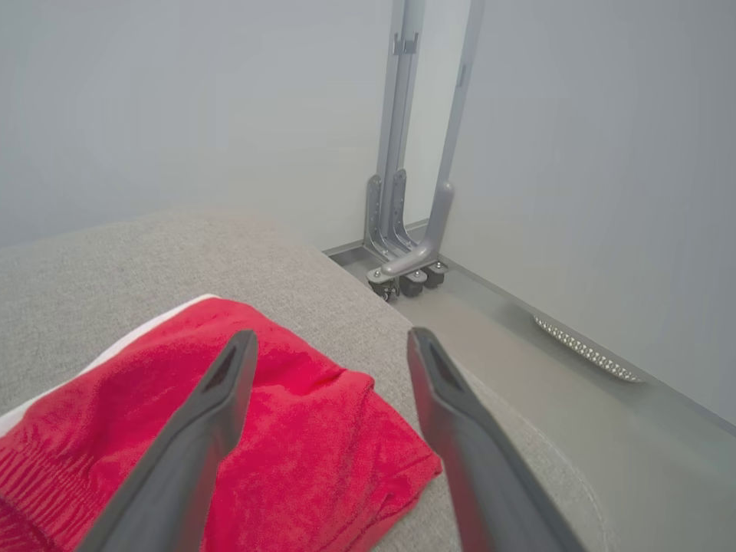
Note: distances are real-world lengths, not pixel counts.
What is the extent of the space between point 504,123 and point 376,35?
0.29 m

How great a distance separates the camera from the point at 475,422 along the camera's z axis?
0.239ft

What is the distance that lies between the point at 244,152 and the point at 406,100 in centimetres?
35.4

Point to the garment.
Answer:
(296, 452)

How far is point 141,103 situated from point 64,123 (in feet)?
0.37

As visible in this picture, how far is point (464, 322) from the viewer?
2.577 feet

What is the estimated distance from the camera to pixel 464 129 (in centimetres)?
73.9

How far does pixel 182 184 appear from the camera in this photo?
650 millimetres

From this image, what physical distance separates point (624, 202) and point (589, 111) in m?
0.14

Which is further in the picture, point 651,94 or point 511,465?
point 651,94

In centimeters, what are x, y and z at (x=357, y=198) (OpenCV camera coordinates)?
(-2.8, -17.9, 90.4)

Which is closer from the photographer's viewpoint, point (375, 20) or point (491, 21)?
point (491, 21)

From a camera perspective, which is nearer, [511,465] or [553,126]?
[511,465]

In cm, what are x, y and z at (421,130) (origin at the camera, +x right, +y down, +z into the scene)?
(11.0, -31.1, 85.4)

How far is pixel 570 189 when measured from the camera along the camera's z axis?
622 mm

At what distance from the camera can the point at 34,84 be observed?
0.47 m

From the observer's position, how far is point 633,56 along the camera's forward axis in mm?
513

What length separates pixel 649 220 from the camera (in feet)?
1.81
